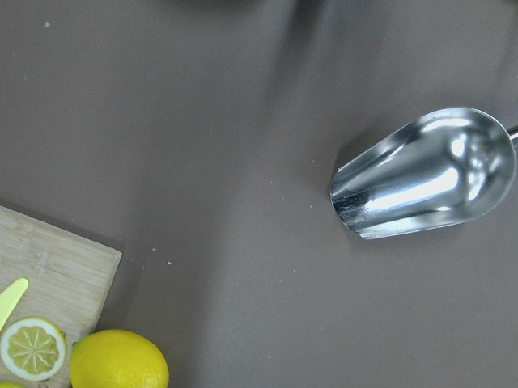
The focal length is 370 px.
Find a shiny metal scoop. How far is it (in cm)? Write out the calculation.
Position in the image: (425, 173)
Endpoints: (411, 123), (440, 227)
Apparent size = √((440 − 411)² + (227 − 123)²) = 108 px
Real size ≈ 9.4 cm
Depth = focal length × real size / apparent size = 370 × 9.4 / 108 = 32.2 cm
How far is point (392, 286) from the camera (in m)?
0.35
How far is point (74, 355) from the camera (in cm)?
31.3
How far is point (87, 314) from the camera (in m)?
0.34
